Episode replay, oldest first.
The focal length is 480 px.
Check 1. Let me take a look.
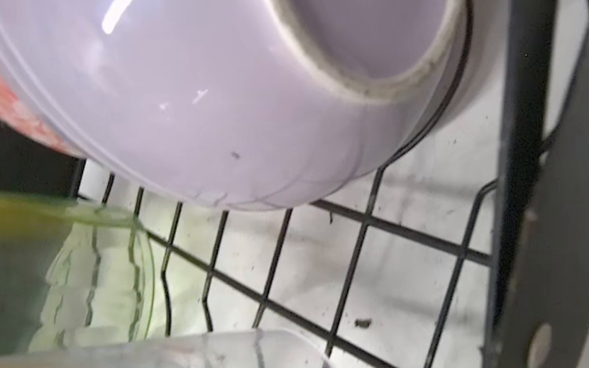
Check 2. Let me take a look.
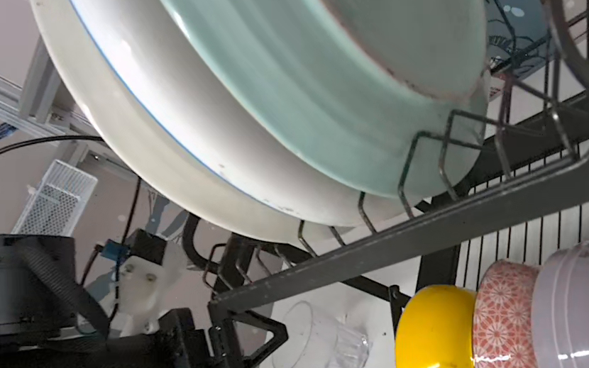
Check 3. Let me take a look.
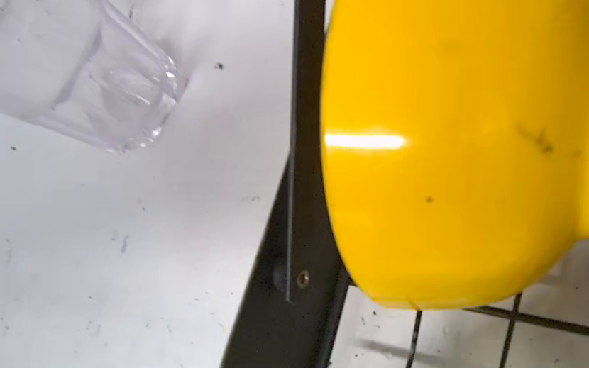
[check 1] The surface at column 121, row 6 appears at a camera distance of 8.8 centimetres.
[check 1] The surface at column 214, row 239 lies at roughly 22.8 centimetres from the camera.
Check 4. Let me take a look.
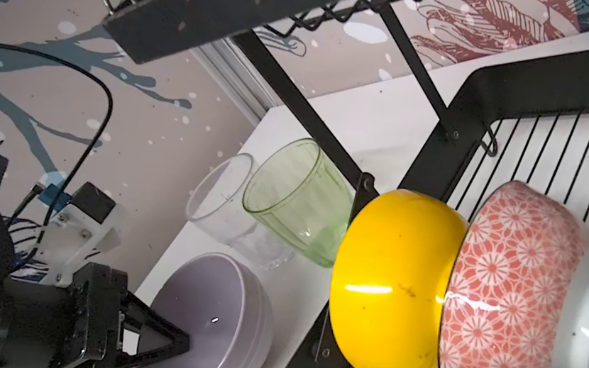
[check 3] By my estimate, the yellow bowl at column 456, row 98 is 9.2 centimetres from the camera.
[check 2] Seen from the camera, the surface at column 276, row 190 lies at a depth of 18.3 centimetres.
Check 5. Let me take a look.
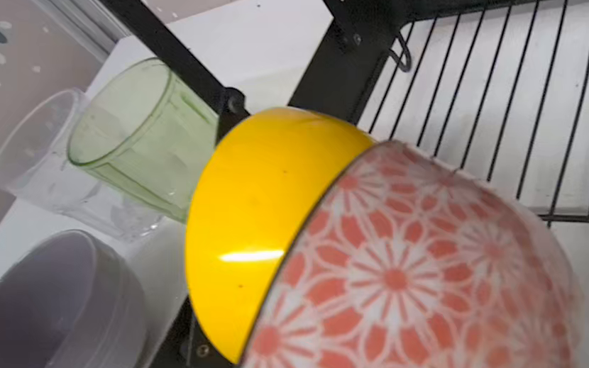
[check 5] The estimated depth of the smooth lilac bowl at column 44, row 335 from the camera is 37.9 centimetres.
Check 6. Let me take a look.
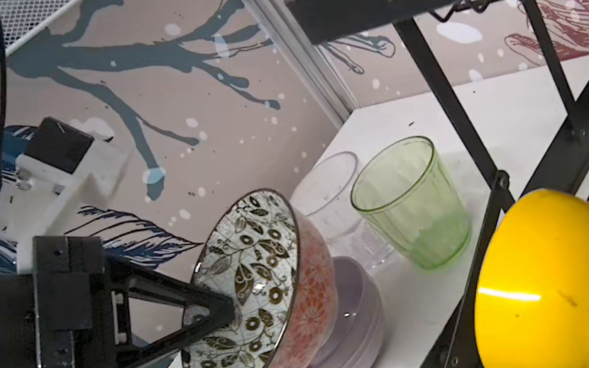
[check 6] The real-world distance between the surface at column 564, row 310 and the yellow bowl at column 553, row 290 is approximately 1.0 centimetres.
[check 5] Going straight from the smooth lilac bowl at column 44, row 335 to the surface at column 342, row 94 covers 25.7 centimetres.
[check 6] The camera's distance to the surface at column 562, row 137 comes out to 31.4 centimetres.
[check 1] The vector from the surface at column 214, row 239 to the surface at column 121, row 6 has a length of 14.9 centimetres.
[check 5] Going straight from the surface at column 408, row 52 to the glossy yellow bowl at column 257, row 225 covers 21.8 centimetres.
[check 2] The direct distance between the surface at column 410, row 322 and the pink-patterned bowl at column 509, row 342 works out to 9.5 centimetres.
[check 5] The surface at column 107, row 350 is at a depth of 31.1 centimetres.
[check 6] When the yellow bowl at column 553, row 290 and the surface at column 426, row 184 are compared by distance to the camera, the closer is the yellow bowl at column 553, row 290.
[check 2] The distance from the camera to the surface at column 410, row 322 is 34.7 centimetres.
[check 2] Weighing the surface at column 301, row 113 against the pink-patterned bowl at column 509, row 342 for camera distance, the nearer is the surface at column 301, row 113.
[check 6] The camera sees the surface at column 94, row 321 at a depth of 27.8 centimetres.
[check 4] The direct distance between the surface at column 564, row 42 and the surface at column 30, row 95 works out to 64.4 centimetres.
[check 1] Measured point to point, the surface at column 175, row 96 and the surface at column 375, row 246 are 8.4 centimetres apart.
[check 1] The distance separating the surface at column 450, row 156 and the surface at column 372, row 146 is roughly 5.4 centimetres.
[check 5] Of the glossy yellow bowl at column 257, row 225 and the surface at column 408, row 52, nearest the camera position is the glossy yellow bowl at column 257, row 225.
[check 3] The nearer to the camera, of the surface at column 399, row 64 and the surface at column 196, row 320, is the surface at column 399, row 64.
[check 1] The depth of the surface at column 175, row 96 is 9.1 centimetres.
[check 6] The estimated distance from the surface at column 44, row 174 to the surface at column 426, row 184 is 23.8 centimetres.
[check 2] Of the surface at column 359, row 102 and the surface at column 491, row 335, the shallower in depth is the surface at column 359, row 102.
